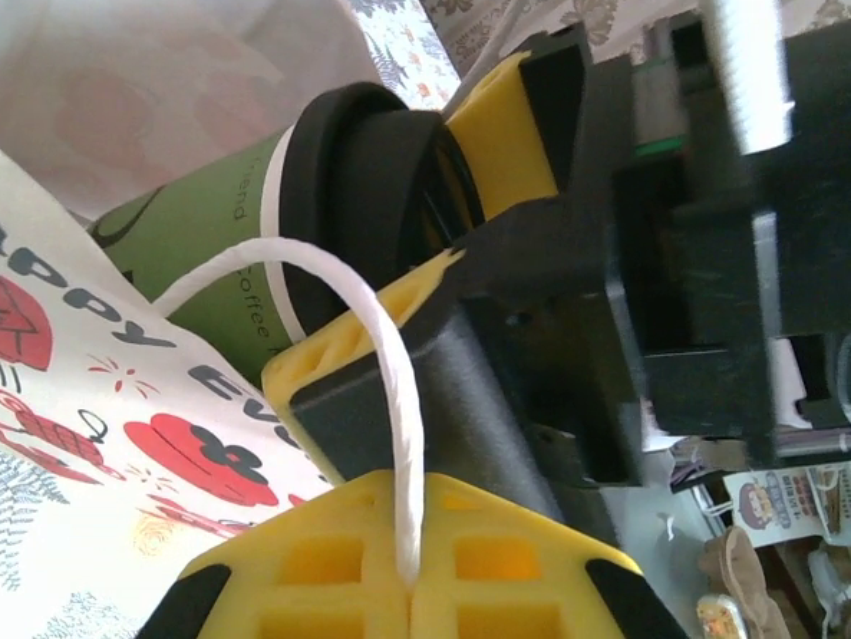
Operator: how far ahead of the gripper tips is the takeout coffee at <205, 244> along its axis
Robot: Something like 5.3 cm.
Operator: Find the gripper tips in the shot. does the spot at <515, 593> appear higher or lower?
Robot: In the shot, the spot at <515, 593> appears lower than the gripper tips.
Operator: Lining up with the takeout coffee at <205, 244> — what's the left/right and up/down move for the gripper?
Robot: Go 4.7 cm to the left and 2.6 cm up.
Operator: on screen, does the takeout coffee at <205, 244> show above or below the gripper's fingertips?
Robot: In the picture, the takeout coffee at <205, 244> is above the gripper's fingertips.
